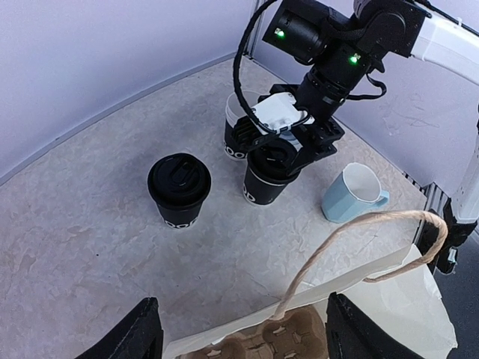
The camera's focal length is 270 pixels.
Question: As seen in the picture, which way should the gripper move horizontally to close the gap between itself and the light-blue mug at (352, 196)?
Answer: right

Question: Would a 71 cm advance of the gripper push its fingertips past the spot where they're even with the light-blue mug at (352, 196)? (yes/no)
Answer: yes

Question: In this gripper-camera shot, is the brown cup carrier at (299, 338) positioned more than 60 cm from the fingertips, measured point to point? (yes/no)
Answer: no

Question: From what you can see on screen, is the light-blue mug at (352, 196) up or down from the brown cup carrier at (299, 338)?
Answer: up

